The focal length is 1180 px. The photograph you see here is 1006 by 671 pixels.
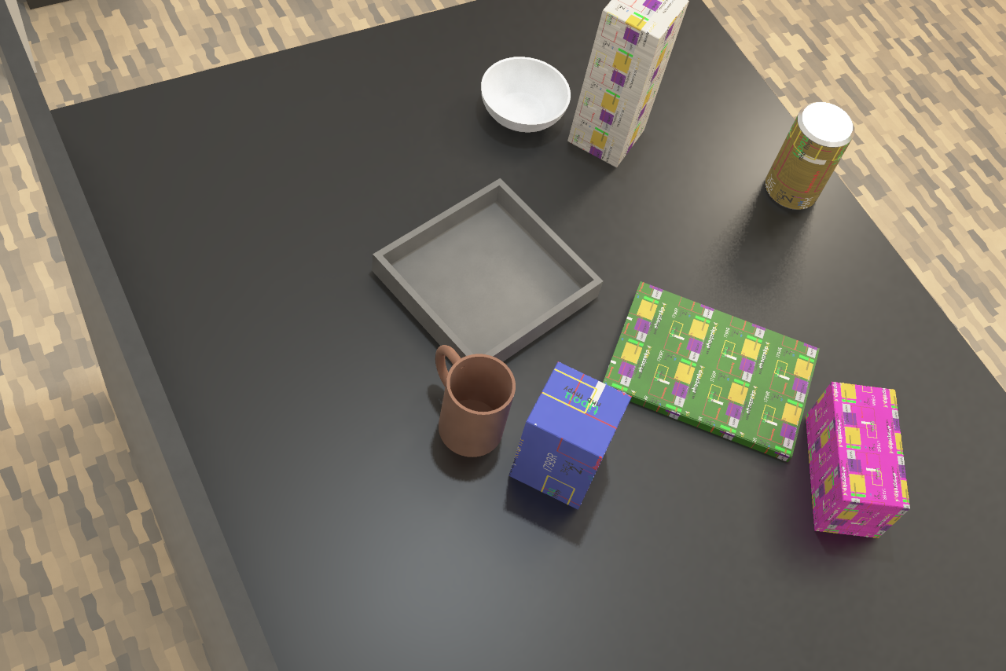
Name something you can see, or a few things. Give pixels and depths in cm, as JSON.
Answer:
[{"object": "bowl", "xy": [525, 93], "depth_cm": 143.7}, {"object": "book", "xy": [713, 371], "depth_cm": 125.3}]

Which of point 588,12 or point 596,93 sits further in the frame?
point 588,12

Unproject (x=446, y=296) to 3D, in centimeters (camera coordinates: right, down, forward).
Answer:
(-6.1, -4.2, 126.9)

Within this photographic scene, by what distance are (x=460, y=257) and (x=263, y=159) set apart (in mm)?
255

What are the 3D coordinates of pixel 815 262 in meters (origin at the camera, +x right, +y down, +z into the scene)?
(0.362, -0.085, 1.365)

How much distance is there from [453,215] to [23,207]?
1.100 meters

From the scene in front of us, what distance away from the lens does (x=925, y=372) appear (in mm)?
1304

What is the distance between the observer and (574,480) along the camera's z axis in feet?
3.668

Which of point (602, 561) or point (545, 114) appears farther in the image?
point (545, 114)

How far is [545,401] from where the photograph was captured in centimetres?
108.5

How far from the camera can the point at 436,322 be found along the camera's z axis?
1218 millimetres

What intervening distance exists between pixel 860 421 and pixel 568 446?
310mm

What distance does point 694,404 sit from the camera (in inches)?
48.38

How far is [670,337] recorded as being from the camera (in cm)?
126.9

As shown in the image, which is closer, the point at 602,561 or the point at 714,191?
the point at 602,561

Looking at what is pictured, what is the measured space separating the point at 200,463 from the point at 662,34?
64.1cm

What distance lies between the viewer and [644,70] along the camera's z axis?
4.148 feet

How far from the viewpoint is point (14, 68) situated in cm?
113.8
